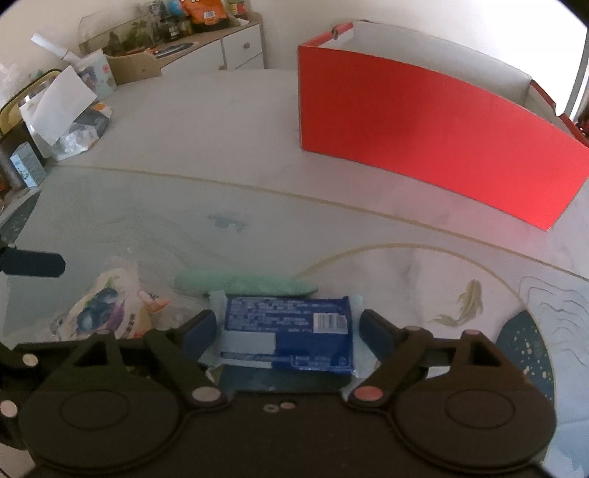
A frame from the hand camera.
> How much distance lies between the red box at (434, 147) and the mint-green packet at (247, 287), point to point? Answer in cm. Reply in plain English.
The distance of the red box at (434, 147) from the mint-green packet at (247, 287) is about 18.5 cm.
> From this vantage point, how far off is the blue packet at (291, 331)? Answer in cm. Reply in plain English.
From the viewpoint of this photo, the blue packet at (291, 331) is 13.8 cm away.
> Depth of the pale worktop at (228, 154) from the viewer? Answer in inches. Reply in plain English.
The pale worktop at (228, 154) has a depth from the camera of 10.4 in.
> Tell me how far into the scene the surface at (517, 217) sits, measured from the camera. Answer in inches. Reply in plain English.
From the viewpoint of this photo, the surface at (517, 217) is 7.9 in away.
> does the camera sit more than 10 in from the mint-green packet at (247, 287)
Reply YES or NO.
NO
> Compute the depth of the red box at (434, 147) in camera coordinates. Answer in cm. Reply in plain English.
The red box at (434, 147) appears at a camera distance of 19.3 cm.
